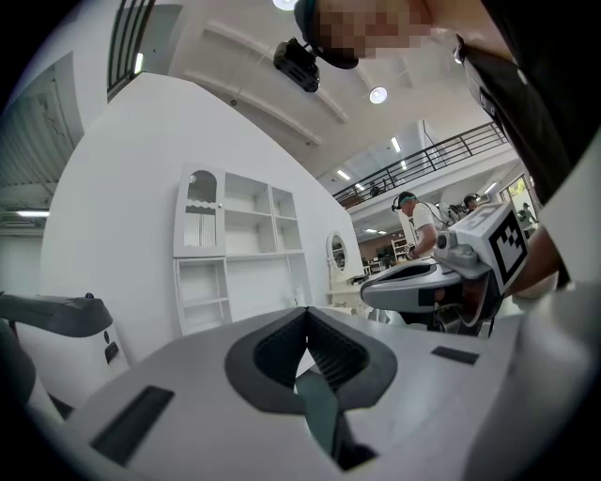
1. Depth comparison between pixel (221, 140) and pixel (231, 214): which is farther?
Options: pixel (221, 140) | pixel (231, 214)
pixel (221, 140)
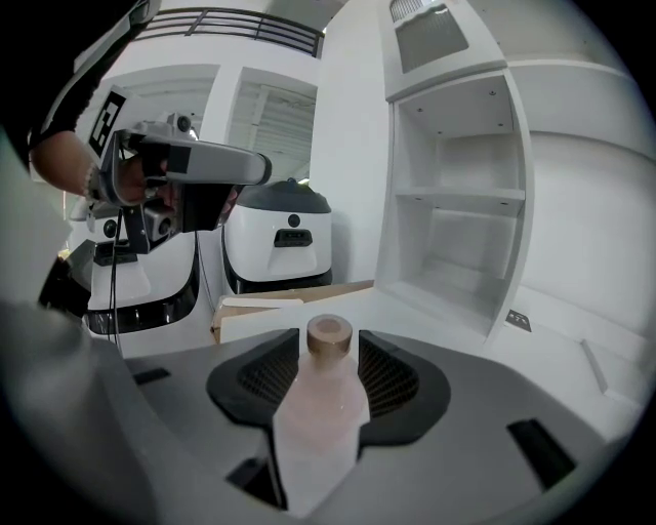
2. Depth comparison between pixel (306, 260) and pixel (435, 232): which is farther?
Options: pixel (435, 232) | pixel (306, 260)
pixel (306, 260)
